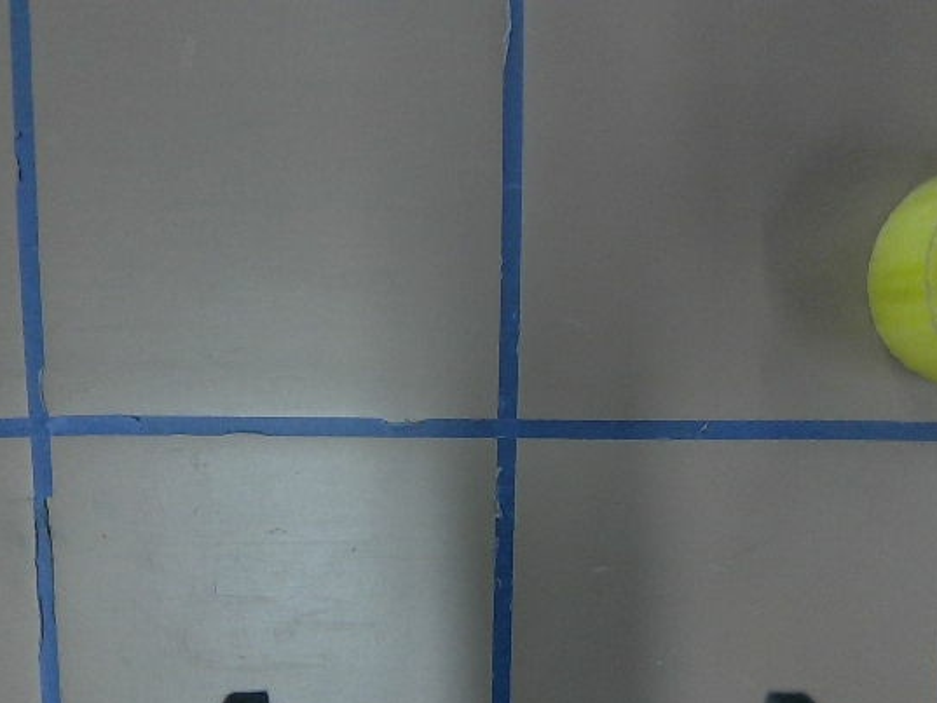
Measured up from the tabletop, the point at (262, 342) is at 0.0 centimetres.
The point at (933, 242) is 4.8 centimetres above the tabletop.
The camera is 41.4 centimetres above the tabletop.
